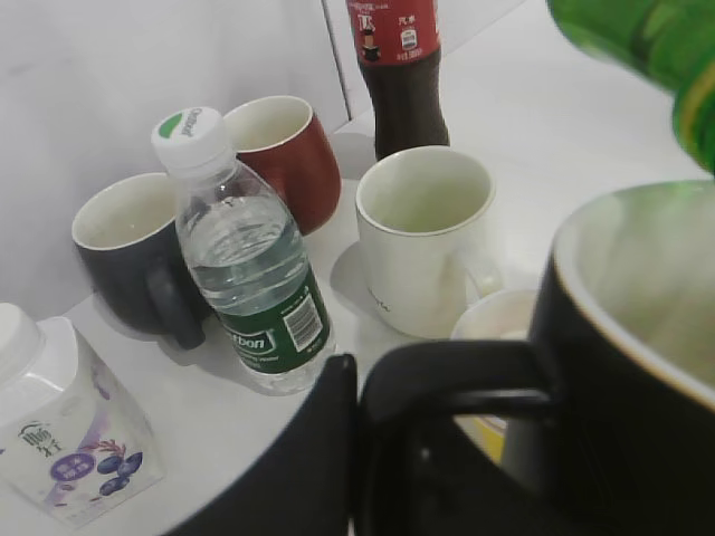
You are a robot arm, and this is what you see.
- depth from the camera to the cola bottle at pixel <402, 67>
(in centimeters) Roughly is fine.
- 37 cm from the camera.
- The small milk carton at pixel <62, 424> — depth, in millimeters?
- Depth: 251 mm.
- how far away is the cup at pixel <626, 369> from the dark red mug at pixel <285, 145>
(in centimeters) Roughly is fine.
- 33 cm or so.
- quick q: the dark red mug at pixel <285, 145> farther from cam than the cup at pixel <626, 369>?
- yes
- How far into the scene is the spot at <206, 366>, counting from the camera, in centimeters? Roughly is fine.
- Maybe 36 cm.
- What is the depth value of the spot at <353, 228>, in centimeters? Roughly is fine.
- 43 cm or so.
